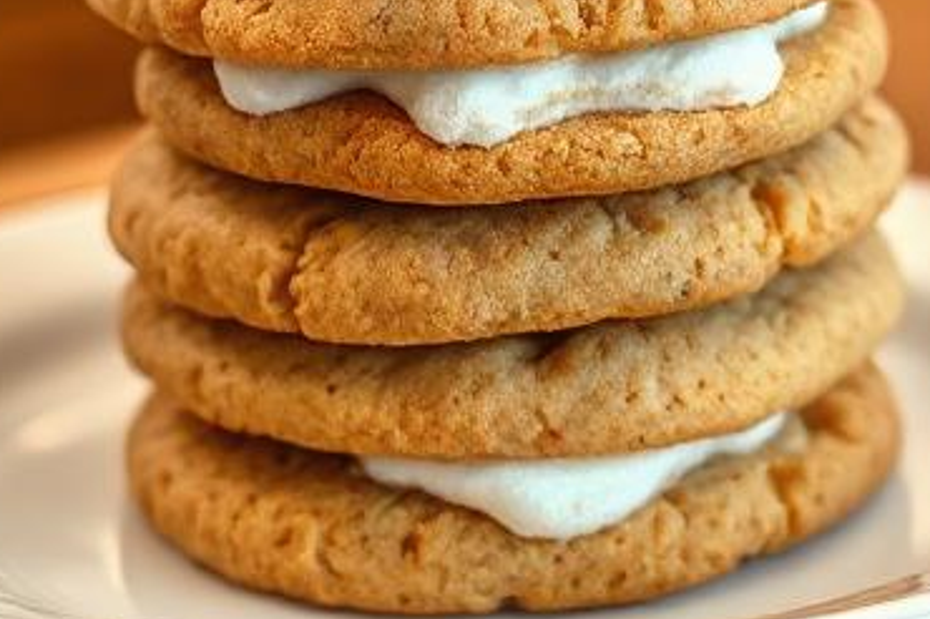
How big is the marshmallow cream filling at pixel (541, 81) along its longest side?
Around 58 mm
